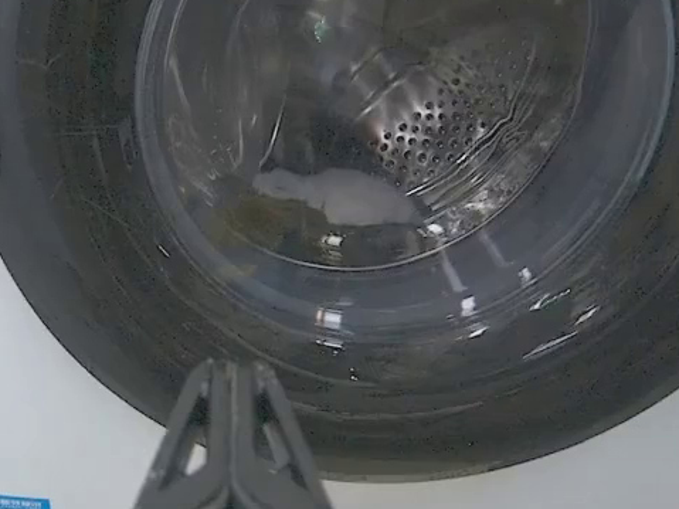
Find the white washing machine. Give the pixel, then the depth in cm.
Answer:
[17, 441], 50.8 cm

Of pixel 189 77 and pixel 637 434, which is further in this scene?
pixel 637 434

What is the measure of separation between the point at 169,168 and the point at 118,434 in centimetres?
21.5

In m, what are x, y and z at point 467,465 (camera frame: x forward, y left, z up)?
(0.488, -0.088, -0.148)

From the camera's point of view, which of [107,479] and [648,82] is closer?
[648,82]

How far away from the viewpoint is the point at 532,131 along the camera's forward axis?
473 millimetres

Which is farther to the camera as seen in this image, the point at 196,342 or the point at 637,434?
the point at 637,434

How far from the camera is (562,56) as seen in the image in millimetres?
448

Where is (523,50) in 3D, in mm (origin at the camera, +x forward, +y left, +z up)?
(451, -108, 121)

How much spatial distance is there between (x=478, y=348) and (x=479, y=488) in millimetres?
156

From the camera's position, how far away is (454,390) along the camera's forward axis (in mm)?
477

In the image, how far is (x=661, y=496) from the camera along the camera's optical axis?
582 millimetres

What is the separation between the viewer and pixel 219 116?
45.0 centimetres

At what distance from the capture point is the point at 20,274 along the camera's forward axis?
1.355 ft

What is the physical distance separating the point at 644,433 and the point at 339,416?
0.244 metres

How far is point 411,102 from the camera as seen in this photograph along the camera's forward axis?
0.464m

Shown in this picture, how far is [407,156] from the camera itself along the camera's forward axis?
1.569 feet

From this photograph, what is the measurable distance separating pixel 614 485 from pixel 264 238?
0.348 m
